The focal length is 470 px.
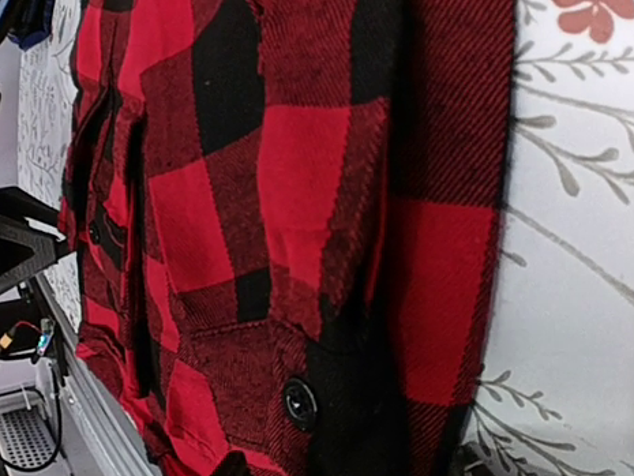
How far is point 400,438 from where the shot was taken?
0.294 feet

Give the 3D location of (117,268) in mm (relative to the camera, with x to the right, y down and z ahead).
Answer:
(-90, 14, 198)

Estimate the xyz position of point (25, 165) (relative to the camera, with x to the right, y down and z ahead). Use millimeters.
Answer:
(-363, -88, 495)

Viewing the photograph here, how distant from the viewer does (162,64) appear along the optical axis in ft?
0.462

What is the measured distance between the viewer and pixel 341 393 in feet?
0.288

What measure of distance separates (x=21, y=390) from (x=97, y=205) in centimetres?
68.2

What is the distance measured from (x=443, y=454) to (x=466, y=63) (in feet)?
0.259

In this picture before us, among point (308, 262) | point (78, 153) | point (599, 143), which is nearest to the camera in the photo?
point (599, 143)

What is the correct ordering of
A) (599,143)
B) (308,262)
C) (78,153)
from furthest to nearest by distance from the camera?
(78,153) → (308,262) → (599,143)

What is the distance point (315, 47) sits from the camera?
8.8cm

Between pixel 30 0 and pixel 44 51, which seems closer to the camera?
pixel 30 0

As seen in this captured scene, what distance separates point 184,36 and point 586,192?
4.78 inches

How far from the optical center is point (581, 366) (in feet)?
0.232

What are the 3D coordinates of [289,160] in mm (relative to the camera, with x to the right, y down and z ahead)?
(-5, -15, 92)

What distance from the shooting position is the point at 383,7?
7.5 cm

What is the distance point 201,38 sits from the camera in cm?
12.5

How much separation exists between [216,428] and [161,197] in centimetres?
8.4

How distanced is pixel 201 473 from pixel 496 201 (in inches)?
6.81

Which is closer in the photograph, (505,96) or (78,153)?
(505,96)

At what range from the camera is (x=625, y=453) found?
65mm

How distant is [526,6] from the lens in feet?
0.227

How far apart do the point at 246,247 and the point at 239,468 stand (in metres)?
0.058
